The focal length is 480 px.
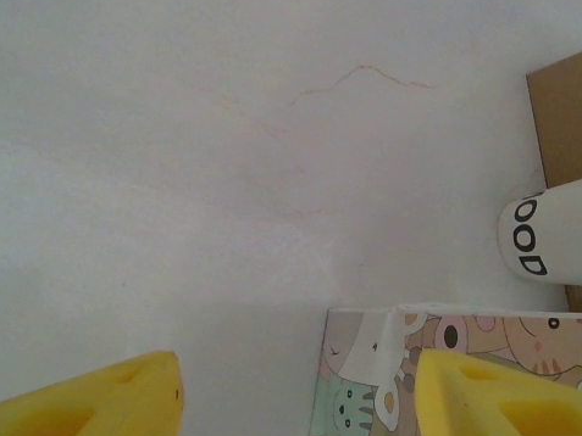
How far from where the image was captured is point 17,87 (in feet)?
0.68

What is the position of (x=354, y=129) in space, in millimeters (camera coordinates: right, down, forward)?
(40, -55, 299)

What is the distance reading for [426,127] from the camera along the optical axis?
333mm

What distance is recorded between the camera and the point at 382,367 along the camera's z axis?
0.721 ft

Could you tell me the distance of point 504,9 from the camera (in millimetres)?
402

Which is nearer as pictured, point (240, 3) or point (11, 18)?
point (11, 18)

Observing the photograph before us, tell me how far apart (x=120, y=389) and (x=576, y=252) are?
30.7 centimetres

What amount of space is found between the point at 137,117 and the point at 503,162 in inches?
10.94

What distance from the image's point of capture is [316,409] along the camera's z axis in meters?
0.26

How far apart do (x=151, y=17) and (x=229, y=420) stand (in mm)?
205

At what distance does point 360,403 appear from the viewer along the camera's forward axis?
227 millimetres

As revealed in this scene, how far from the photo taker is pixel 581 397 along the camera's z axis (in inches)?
2.79

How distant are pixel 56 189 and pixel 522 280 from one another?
322 mm

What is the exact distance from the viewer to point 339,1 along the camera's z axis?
12.12 inches

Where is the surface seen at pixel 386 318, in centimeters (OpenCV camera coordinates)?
(4.5, 4.7, 22.6)

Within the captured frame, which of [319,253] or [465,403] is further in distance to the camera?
[319,253]

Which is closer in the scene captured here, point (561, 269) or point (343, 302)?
point (343, 302)

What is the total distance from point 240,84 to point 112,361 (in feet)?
0.51

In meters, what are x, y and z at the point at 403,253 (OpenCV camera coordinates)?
(0.071, 0.023, 0.305)

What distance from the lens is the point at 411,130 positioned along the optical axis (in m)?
0.32

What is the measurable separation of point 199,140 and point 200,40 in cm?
5.6

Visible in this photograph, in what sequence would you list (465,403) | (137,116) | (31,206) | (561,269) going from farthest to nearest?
(561,269) → (137,116) → (31,206) → (465,403)

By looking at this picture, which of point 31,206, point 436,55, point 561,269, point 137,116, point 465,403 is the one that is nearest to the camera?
point 465,403
